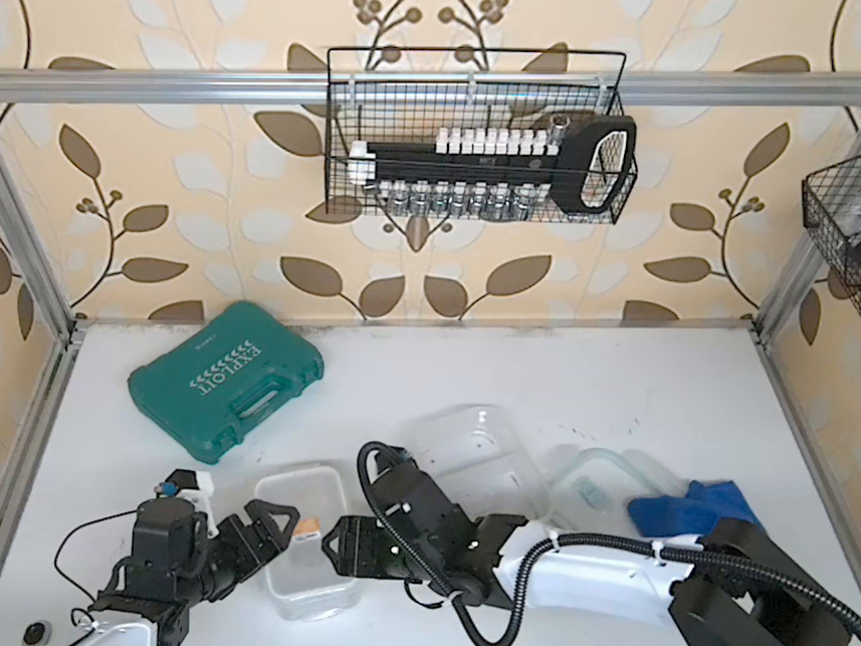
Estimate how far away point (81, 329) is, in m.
1.25
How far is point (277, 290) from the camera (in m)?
1.22
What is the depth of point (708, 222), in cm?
111.5
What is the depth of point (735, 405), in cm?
112.7
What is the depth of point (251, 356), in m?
1.12
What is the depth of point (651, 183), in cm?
106.8
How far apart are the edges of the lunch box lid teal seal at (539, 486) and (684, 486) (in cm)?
19.7
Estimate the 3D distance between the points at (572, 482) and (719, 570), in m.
0.49
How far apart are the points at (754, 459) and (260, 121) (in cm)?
83.6
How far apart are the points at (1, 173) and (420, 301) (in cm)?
65.2
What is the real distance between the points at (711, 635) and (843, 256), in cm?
54.3
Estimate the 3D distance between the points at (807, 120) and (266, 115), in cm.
72.2
